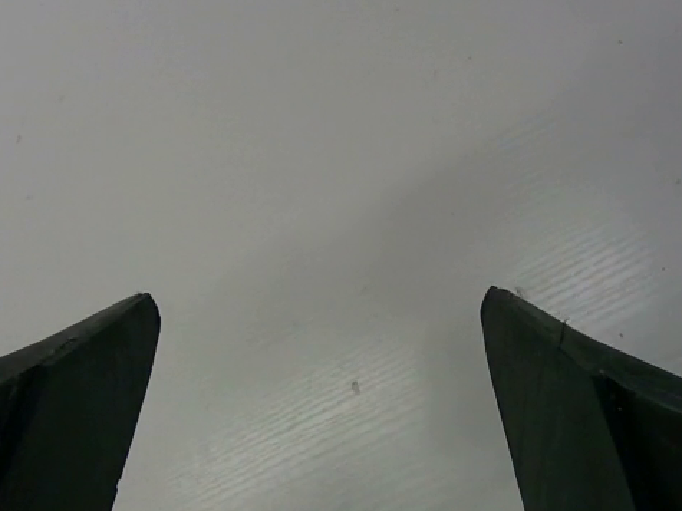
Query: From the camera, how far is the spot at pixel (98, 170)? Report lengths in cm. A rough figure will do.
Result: Close to 37 centimeters.
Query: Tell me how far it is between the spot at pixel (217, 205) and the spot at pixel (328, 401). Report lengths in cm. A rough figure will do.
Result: It comes to 13 centimeters.
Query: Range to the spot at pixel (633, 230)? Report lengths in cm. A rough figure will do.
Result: The camera is 25 centimeters from the spot at pixel (633, 230).
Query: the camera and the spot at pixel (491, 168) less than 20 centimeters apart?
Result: no
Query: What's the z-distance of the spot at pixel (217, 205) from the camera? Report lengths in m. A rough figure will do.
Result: Maybe 0.33 meters.
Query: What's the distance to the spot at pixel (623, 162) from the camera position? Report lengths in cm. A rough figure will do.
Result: 26 centimeters or so.
